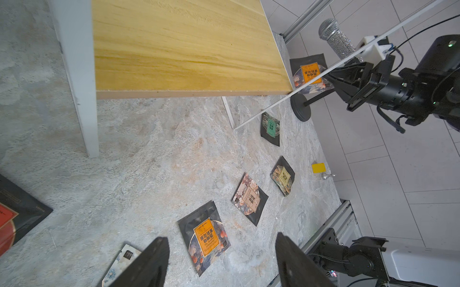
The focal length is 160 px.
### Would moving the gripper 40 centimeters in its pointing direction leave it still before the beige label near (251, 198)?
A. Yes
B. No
B

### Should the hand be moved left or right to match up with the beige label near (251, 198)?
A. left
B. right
B

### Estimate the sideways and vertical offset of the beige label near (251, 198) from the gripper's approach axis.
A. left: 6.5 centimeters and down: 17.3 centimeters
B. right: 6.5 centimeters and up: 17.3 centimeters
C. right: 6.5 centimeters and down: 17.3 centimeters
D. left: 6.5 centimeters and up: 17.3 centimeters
C

